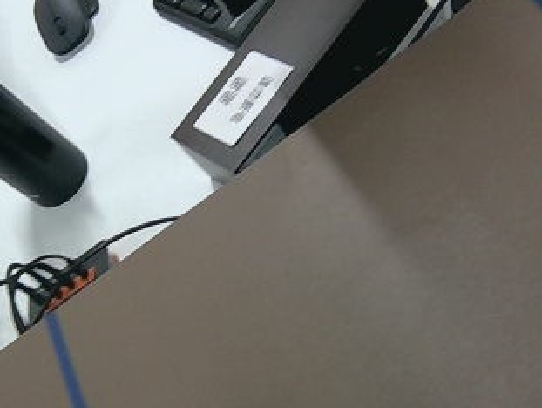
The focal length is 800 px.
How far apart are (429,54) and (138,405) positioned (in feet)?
0.978

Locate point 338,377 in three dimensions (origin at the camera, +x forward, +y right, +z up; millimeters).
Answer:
(460, 39, -100)

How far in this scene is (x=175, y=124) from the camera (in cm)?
76.3

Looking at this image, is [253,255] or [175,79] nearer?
[253,255]

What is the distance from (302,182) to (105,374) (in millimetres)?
185

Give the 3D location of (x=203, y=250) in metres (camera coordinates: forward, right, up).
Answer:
(0.547, -0.047, -0.032)

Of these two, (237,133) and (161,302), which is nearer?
(161,302)

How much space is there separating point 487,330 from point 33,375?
0.314m

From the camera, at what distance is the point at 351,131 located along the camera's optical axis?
0.541 meters

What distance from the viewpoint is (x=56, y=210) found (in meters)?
0.780

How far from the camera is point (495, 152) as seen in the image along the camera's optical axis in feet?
1.596

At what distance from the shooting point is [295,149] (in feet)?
1.822

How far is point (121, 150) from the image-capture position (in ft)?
2.554

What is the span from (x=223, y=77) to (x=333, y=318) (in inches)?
10.34

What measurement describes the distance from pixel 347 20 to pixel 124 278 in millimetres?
262

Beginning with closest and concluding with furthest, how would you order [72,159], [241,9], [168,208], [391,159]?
[391,159] → [241,9] → [168,208] → [72,159]

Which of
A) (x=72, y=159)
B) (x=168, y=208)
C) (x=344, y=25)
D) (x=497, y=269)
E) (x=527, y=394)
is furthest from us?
(x=72, y=159)

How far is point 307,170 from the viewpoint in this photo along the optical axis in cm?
54.2

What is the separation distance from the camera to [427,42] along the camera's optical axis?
1.798 ft

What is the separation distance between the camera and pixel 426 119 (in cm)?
51.9

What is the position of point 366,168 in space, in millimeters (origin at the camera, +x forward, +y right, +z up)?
(521, 61, 23)

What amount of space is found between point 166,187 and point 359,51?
0.697 ft
